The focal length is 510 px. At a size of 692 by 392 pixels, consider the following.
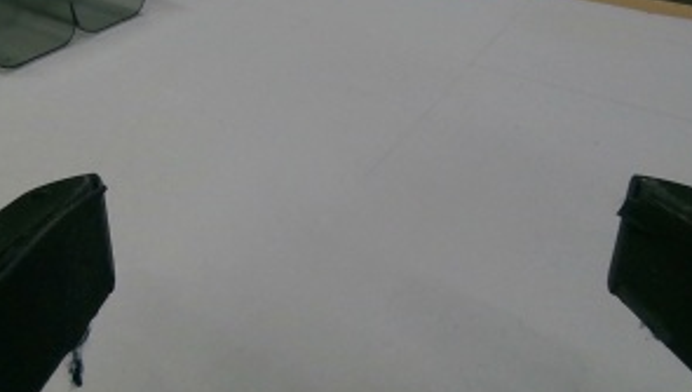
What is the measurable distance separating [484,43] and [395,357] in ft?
0.788

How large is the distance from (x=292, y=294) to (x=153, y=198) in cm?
7.7

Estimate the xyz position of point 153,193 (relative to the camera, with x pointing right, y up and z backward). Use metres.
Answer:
(-0.081, 0.001, -0.209)

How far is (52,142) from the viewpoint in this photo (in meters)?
0.233

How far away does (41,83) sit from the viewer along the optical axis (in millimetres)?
273

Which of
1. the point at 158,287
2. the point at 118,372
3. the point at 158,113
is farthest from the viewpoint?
the point at 158,113

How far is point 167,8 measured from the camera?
360 mm

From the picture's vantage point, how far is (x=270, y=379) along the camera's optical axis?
5.91 inches

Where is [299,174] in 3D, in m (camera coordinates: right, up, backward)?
(-0.021, 0.009, -0.222)

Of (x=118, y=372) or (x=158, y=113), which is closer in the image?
(x=118, y=372)

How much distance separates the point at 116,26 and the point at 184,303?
247mm

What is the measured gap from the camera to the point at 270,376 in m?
0.151

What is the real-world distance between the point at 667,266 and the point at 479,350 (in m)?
0.092

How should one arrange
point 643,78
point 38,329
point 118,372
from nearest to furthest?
point 38,329 < point 118,372 < point 643,78

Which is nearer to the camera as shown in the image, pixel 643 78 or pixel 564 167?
pixel 564 167

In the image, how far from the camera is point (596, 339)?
0.549 feet

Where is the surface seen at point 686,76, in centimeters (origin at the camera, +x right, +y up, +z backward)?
(20.1, 7.1, -30.9)

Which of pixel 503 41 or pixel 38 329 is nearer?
pixel 38 329

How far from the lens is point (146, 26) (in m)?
0.335

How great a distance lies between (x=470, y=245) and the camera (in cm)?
19.5

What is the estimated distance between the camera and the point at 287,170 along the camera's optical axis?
0.225m

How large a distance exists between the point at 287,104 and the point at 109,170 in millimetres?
95

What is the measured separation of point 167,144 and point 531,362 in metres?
0.176
